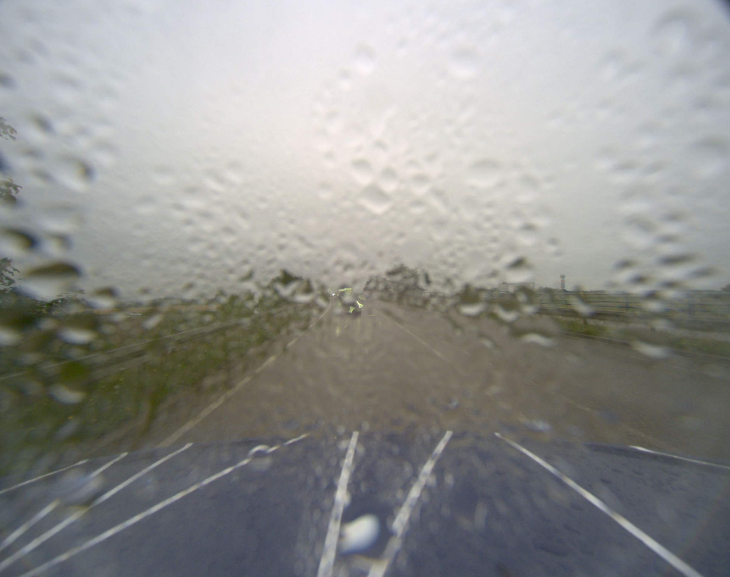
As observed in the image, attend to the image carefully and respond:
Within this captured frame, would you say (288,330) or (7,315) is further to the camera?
(288,330)

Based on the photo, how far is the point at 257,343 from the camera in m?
7.32

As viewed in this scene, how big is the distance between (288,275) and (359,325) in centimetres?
2507

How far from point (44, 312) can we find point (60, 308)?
0.75 ft

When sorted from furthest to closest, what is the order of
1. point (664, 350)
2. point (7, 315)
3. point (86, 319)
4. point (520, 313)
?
point (520, 313)
point (664, 350)
point (86, 319)
point (7, 315)

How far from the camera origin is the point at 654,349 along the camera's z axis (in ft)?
23.3

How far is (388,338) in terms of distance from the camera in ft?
30.7

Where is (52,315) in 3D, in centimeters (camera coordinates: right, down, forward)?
(-665, 57, 566)

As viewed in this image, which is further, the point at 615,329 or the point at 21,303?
the point at 615,329

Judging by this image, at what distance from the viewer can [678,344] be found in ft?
23.4

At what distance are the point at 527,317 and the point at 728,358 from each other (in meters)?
7.02

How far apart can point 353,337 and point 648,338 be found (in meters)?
8.53

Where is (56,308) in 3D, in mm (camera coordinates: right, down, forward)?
(-6701, 438, 5793)

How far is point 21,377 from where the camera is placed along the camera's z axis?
491 cm

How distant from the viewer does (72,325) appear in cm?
595

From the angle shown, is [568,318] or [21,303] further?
[568,318]

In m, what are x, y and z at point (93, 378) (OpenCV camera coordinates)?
(-3.05, 1.00, 2.98)

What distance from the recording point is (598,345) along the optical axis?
323 inches

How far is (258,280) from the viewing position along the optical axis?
27.5 ft

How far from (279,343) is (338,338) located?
2.00 m

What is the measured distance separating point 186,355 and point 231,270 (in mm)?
3762

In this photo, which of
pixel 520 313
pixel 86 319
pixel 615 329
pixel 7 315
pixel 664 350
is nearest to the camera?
pixel 7 315

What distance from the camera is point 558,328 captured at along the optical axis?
10459 millimetres
